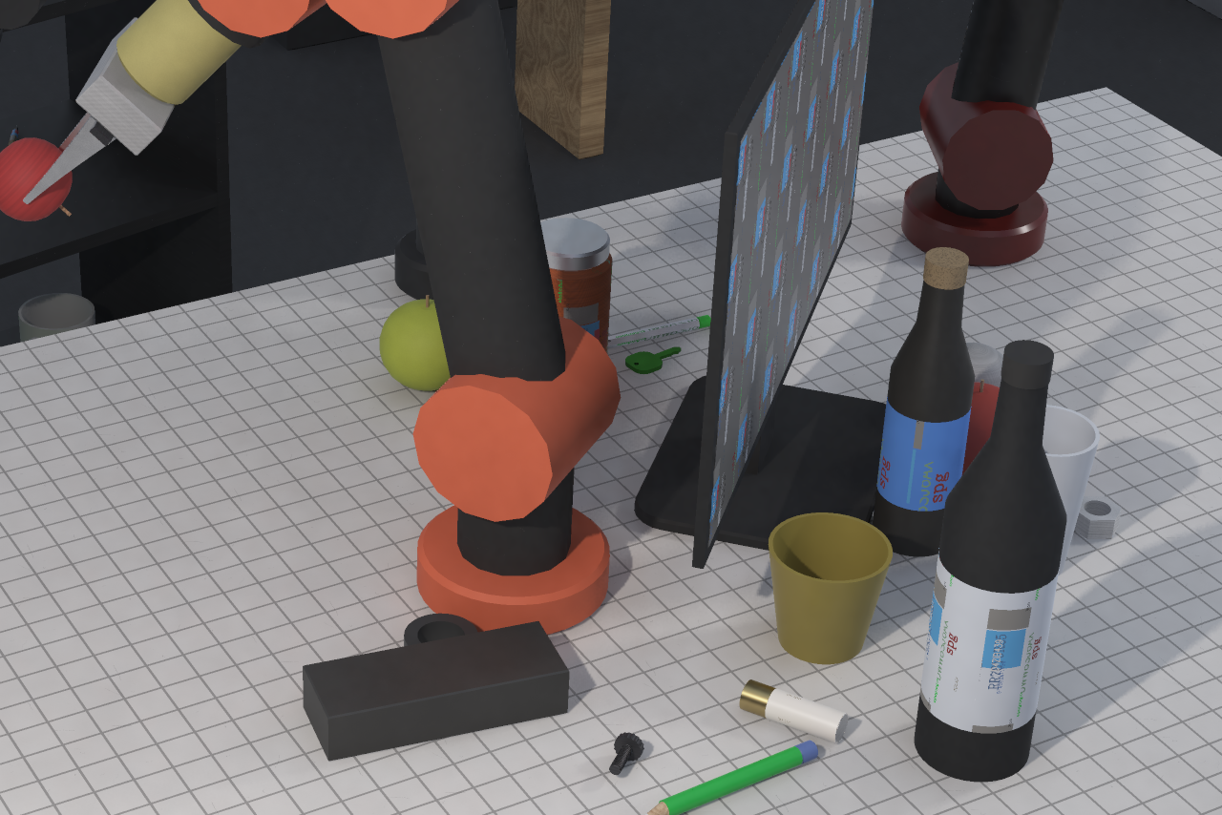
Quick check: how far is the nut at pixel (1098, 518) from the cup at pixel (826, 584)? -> 0.29 m.
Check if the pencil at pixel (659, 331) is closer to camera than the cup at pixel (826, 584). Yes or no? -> No.
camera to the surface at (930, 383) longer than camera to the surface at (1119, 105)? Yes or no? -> No.
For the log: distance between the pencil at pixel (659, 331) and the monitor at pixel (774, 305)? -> 0.32 m.
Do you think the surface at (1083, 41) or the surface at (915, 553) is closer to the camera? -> The surface at (915, 553).
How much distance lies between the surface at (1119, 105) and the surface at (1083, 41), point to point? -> 2.07 m.
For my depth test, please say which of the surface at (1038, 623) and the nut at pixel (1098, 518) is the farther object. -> The nut at pixel (1098, 518).
